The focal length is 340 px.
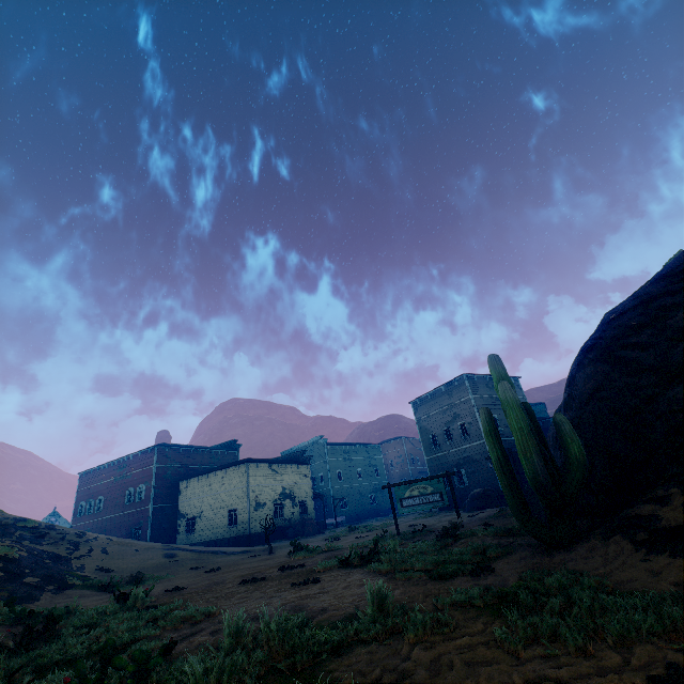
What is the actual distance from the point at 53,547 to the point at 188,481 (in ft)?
62.7

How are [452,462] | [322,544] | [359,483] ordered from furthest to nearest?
[359,483] → [452,462] → [322,544]

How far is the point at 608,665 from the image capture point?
265 centimetres

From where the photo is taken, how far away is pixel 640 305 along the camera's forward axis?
9.46m

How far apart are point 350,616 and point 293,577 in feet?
16.5

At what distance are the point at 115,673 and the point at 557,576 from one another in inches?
229

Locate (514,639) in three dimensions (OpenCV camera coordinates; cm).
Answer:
(160, 277, 318)

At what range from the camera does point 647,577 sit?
429 cm

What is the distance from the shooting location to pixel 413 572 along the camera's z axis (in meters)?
7.36

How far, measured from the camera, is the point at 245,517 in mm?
31000

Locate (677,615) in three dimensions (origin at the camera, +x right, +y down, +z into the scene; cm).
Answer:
(285, 233, 291)

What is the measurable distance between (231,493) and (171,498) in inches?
368

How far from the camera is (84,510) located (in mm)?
41094

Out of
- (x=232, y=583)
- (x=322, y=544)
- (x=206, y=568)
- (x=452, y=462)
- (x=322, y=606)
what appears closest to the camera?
(x=322, y=606)

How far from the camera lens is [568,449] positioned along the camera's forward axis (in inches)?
270

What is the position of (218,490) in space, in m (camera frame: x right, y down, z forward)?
(-12.18, 14.61, 33.75)

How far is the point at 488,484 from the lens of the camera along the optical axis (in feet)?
94.4

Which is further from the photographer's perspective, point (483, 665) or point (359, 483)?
point (359, 483)

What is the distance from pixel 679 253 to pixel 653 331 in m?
5.50

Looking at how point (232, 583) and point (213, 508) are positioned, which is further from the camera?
point (213, 508)

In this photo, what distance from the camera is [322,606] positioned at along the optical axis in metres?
5.77

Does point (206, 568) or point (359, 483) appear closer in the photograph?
point (206, 568)

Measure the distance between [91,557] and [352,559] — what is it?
16.5 meters
